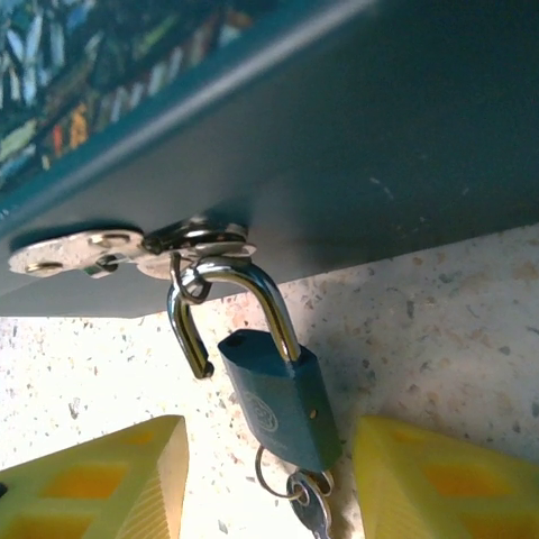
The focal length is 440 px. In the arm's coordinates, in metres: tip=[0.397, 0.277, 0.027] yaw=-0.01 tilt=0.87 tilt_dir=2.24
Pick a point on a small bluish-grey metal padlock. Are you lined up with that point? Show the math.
Small bluish-grey metal padlock: pixel (275, 395)
Going straight down, the gripper lands at: (269, 437)
Gap right in the picture ~ 0.008 m
Gap up in the picture ~ 0.010 m
Picture right, in the arm's axes = (cos(yaw), sin(yaw)) = (cos(-0.01), sin(-0.01)) = (1.000, -0.010)
Picture up, in the arm's axes = (-sin(yaw), cos(yaw)) = (0.010, 1.000)
Move = gap right * picture right + gap up * picture up = 0.008 * (1.000, -0.010) + 0.010 * (0.010, 1.000) = (0.008, 0.010) m
New position = tip + move = (0.397, 0.277) + (0.008, 0.010) = (0.405, 0.287) m
Distance to move = sqrt(0.008**2 + 0.010**2) = 0.013 m
Lined up (within 0.02 m)? 0.013 < 0.02, so yes
